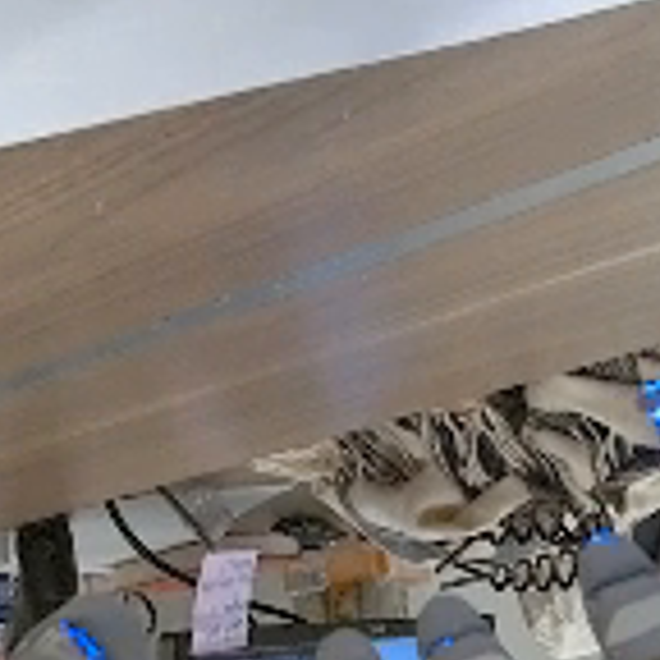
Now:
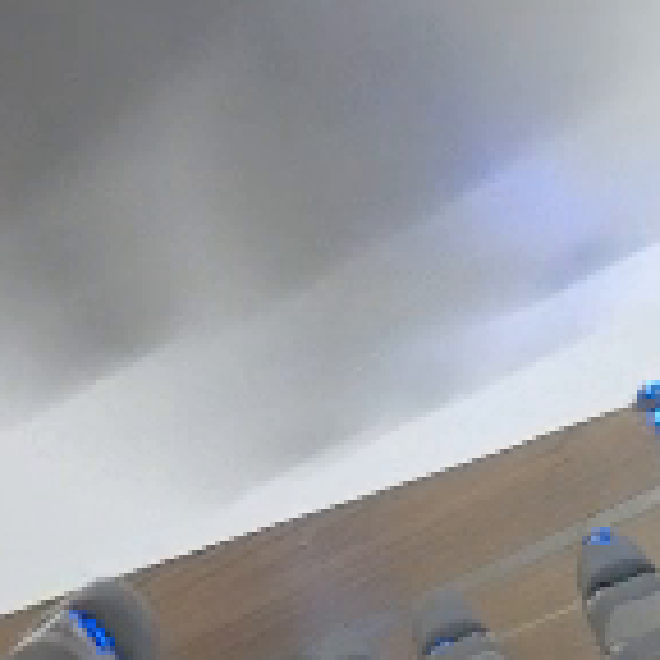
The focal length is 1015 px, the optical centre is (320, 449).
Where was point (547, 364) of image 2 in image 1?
out of view
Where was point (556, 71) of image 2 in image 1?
out of view
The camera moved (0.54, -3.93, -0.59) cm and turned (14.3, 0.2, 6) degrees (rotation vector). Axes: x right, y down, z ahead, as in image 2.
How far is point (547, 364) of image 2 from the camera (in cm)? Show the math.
Same point in image 1: out of view, so can't triangulate
Estimated depth ≈ 24.5 cm
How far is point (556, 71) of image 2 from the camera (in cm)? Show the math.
Same point in image 1: out of view, so can't triangulate
Estimated depth ≈ 16.2 cm
